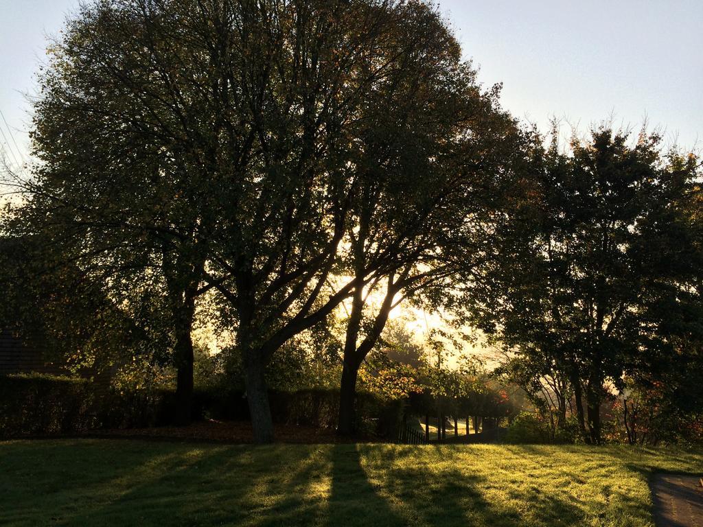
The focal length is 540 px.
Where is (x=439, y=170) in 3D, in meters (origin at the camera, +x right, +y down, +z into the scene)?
(2.24, -2.38, 13.96)

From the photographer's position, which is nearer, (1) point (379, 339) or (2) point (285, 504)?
(2) point (285, 504)

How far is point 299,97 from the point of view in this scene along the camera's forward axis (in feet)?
46.5

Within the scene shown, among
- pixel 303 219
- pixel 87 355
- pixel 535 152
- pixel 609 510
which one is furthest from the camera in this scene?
pixel 535 152

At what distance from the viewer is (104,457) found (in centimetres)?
1311

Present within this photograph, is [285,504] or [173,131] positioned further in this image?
[173,131]

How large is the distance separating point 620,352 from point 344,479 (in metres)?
12.6

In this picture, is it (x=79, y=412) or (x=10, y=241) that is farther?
(x=79, y=412)

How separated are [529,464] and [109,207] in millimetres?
11771

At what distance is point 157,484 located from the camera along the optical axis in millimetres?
10484

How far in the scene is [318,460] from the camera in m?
12.6

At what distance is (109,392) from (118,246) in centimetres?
777

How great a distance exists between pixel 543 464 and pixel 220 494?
293 inches

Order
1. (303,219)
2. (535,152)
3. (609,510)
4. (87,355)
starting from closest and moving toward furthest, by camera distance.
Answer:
1. (609,510)
2. (303,219)
3. (87,355)
4. (535,152)

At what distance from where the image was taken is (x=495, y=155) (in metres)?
15.1

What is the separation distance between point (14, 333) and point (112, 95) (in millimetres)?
7647

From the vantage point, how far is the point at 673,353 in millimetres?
19109

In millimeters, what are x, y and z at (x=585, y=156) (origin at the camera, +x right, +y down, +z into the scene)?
(9878, -4498, 22953)

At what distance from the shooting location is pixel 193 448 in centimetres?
1447

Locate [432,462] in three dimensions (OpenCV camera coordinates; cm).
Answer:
(187, 460, 1261)

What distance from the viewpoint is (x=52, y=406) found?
57.0 ft

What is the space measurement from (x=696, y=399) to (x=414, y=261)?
35.4 feet

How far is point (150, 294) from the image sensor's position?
14516 millimetres
